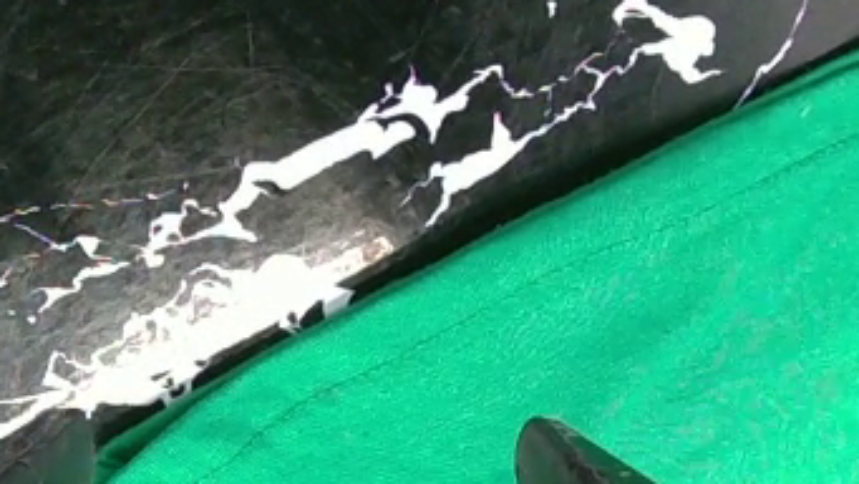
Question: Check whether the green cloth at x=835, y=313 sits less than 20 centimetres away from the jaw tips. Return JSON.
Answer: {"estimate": true}

